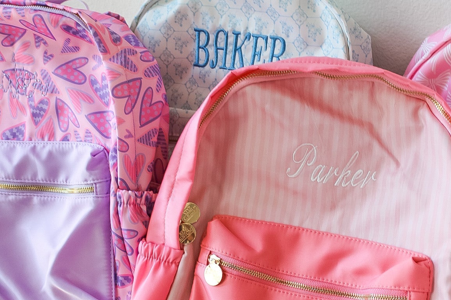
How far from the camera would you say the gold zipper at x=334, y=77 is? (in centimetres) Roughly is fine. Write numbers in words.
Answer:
Seventy-three centimetres
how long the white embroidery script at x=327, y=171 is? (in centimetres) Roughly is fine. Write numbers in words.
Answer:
Nine centimetres
